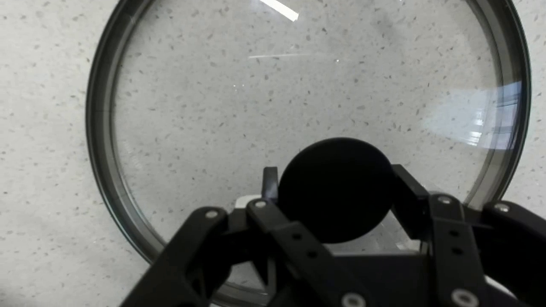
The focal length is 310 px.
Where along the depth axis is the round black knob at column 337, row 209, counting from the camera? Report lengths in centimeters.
Around 15.1cm.
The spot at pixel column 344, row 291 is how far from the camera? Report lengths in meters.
Approximately 0.071m.
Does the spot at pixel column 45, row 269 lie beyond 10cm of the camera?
yes
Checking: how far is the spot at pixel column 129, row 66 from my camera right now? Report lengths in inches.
Looks like 7.4in.
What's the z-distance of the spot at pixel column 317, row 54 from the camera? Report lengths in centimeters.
19.2cm, roughly.
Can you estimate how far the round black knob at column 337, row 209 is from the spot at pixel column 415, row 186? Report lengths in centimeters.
approx 3.7cm
